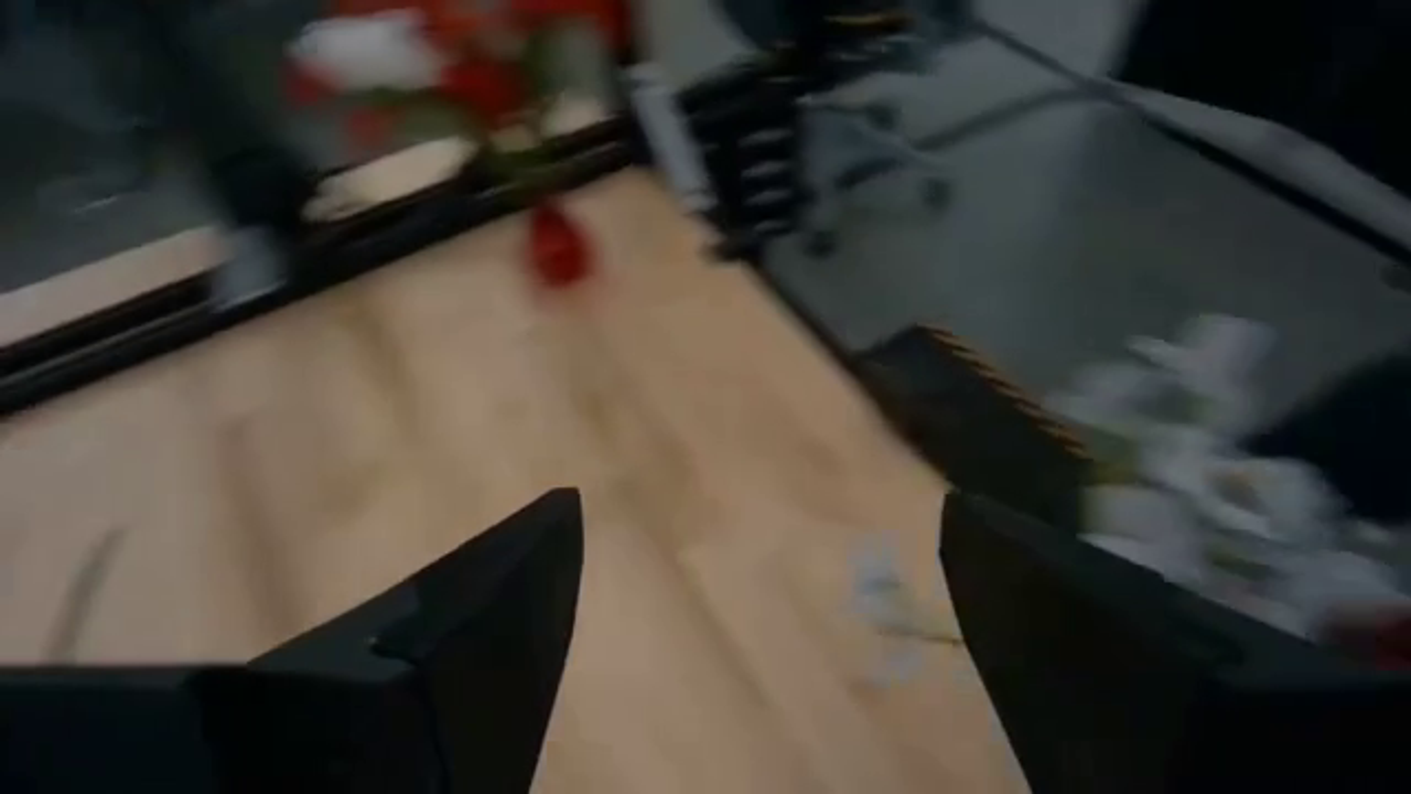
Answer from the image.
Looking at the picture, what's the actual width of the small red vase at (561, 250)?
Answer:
55 mm
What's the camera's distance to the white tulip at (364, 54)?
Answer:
403 mm
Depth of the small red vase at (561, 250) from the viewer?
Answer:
667 mm
